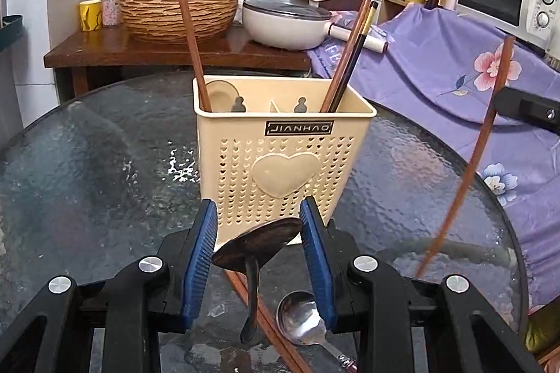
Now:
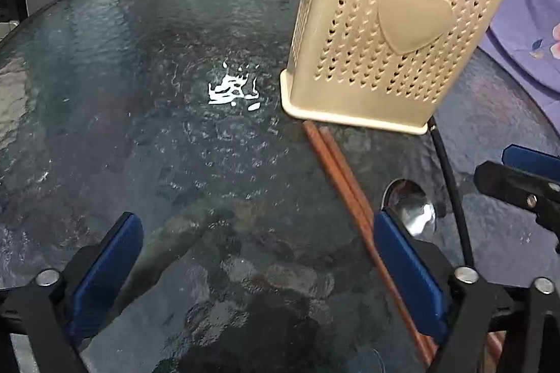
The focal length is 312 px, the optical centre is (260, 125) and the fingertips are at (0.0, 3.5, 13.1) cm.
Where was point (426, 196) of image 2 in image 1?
[315, 300]
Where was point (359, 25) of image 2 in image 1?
[240, 188]
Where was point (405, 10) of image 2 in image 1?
[274, 171]
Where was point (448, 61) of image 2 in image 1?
[327, 189]
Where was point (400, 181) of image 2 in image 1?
[291, 294]
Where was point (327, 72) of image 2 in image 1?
[226, 220]
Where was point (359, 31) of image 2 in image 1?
[242, 192]
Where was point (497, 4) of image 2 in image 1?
[362, 136]
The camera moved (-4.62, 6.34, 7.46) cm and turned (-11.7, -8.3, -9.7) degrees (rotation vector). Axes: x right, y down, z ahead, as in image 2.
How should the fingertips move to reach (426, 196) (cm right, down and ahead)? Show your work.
Match in image 1: (315, 300)
Lens distortion: too large to triangulate
Depth by eye ≈ 17.4 cm
Right of the camera ≈ 10.5 cm
Down from the camera ≈ 4.5 cm
From the fingertips = (right, down, depth) - fingertips = (10.5, 4.5, 17.4) - (0.0, 3.5, 13.1) = (10.5, 1.0, 4.3) cm
Between the fingers? no
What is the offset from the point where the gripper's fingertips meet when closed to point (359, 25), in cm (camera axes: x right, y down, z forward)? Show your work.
Match in image 1: (240, 188)
Lens distortion: too large to triangulate
Depth by eye ≈ 18.3 cm
Right of the camera ≈ 6.3 cm
Down from the camera ≈ -6.4 cm
From the fingertips = (right, down, depth) - fingertips = (6.3, -6.4, 18.3) - (0.0, 3.5, 13.1) = (6.3, -9.9, 5.2) cm
Between the fingers? no
